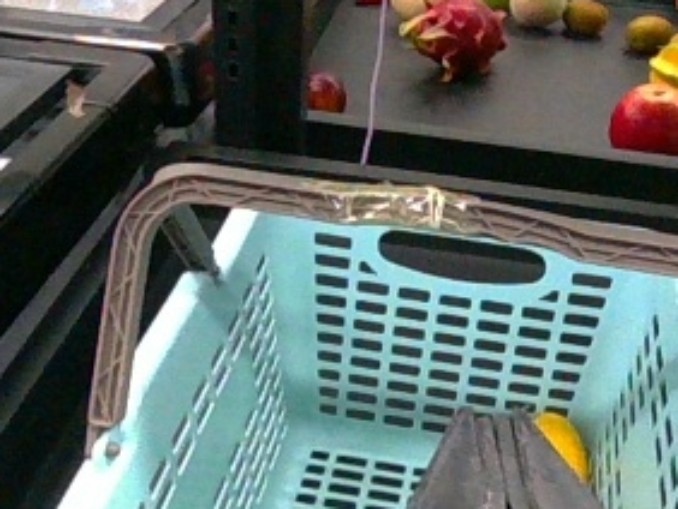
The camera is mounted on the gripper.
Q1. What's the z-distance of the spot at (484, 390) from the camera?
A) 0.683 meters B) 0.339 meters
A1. A

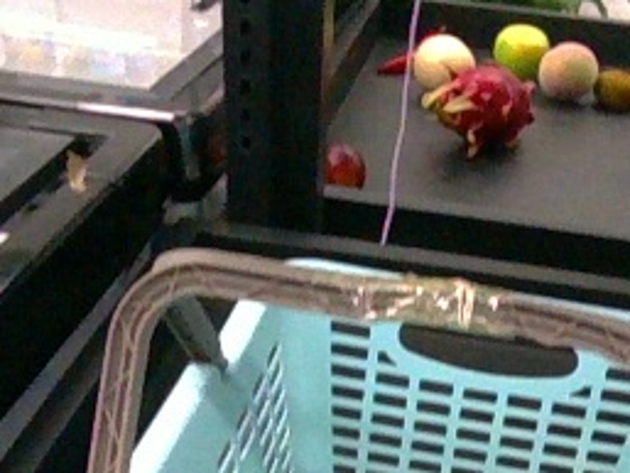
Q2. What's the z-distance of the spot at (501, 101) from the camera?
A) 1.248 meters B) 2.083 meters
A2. A

